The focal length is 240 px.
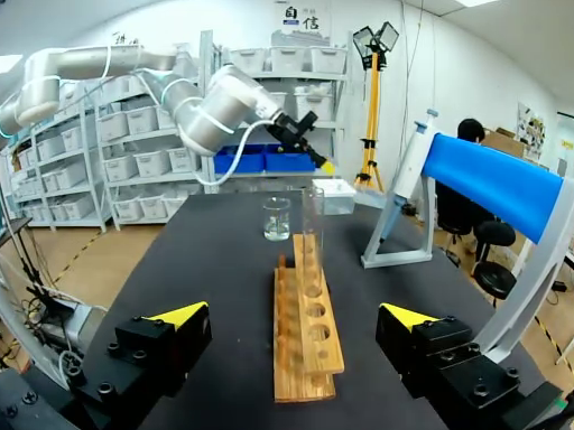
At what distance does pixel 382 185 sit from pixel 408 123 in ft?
2.645

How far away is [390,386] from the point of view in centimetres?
21.0

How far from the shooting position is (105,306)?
1.179 m

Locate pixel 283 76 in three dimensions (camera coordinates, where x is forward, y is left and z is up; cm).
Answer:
(164.7, 3.9, 109.6)

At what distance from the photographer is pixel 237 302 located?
35.8 cm

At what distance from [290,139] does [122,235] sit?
7.450ft

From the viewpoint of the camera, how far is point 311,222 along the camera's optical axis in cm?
21.7

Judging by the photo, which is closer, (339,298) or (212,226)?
(339,298)

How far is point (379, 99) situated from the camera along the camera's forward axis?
2.202 metres

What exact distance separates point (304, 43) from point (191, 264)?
2.398 m

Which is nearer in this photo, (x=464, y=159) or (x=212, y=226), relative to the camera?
(x=464, y=159)

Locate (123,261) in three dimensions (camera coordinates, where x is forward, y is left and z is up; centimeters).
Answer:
(163.8, 139.1, -37.8)

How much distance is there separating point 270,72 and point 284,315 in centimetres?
182.4

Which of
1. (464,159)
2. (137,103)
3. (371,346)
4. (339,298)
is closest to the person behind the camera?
(464,159)

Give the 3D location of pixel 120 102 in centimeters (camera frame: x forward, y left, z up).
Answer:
(193.8, 186.6, 127.5)

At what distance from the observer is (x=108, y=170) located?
1835 millimetres

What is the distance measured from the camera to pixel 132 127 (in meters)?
1.736

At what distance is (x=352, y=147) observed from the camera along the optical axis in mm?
2406

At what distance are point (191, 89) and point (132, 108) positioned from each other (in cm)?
232.2

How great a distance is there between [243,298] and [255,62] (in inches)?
75.14

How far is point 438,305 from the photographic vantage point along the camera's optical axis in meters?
0.322

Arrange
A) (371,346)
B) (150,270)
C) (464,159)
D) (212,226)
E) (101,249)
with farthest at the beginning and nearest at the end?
(101,249)
(212,226)
(150,270)
(371,346)
(464,159)

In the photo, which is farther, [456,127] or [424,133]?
[456,127]
